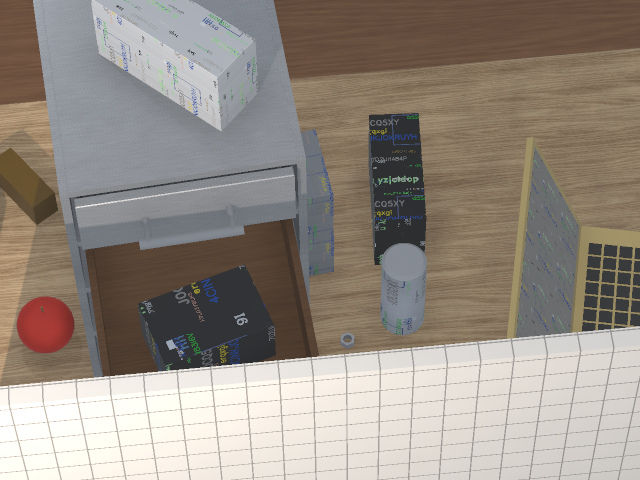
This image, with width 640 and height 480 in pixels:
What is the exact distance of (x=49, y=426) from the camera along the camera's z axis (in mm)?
2186

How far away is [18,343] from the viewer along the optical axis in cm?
285.7

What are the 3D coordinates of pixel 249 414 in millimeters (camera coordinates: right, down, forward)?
(-66, 163, 2206)

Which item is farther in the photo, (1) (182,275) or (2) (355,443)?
(1) (182,275)

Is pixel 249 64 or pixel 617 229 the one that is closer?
pixel 249 64

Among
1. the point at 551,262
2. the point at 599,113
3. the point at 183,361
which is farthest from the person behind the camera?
the point at 599,113

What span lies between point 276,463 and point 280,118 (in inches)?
14.74

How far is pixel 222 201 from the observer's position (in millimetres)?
2438

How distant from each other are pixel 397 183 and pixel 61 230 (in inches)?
16.95

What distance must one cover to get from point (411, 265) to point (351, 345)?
0.151 m

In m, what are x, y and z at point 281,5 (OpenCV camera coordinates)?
(-0.070, -0.424, 4.265)

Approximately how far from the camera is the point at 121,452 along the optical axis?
2.245 m

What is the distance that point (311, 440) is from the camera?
2263 millimetres

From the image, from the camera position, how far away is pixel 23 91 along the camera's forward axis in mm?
4168

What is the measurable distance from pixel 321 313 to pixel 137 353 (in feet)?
1.363

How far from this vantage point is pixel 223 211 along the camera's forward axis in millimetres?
2455

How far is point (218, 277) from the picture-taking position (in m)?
2.483
